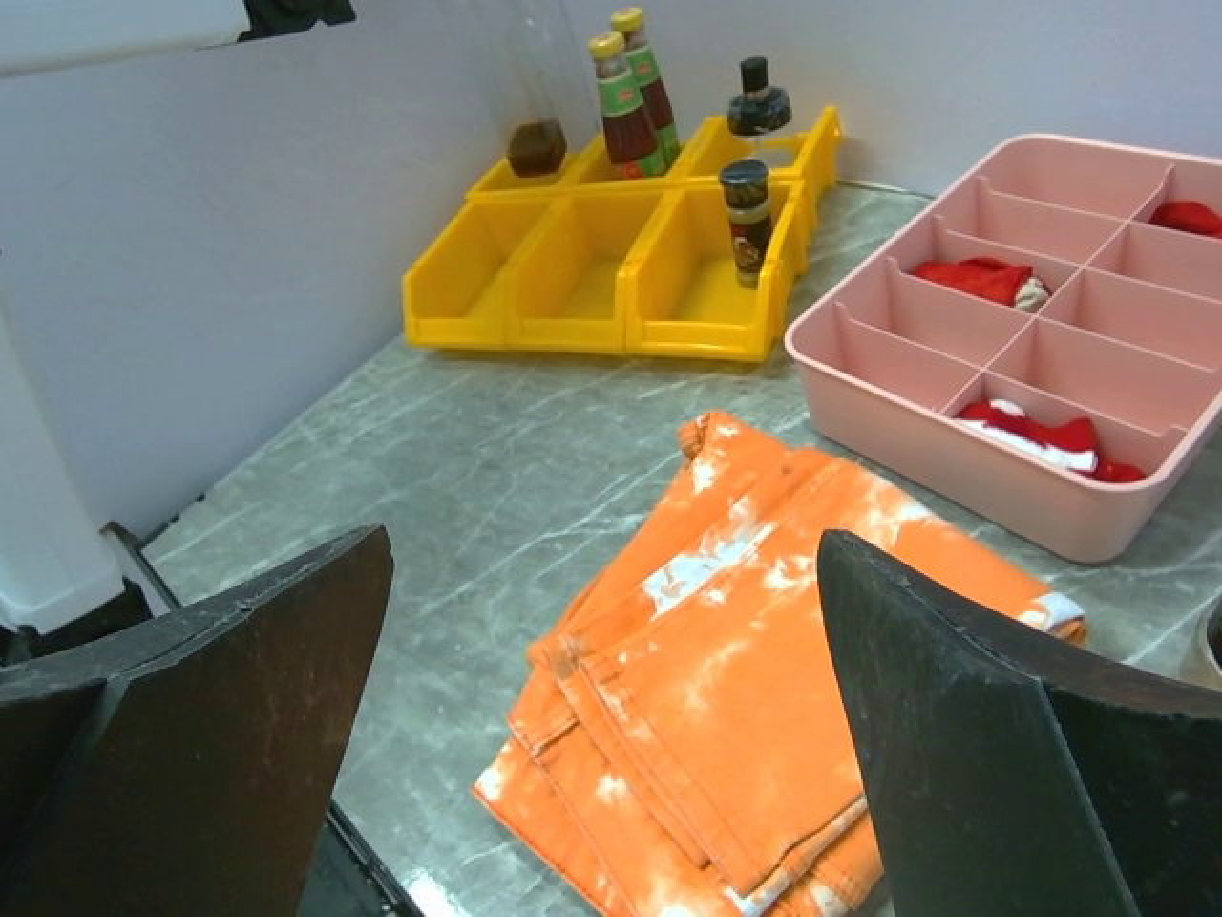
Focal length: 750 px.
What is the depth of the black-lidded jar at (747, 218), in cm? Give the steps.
Physical size ≈ 11.0 cm
Endpoints: (743, 161), (752, 287)
Apparent size = √((752 − 743)² + (287 − 161)²) = 126 px
Depth = focal length × physical size ÷ apparent size = 750 × 11.0 ÷ 126 = 65.5 cm
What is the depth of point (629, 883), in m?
0.358
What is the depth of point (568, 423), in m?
0.638
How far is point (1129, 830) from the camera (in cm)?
5.7
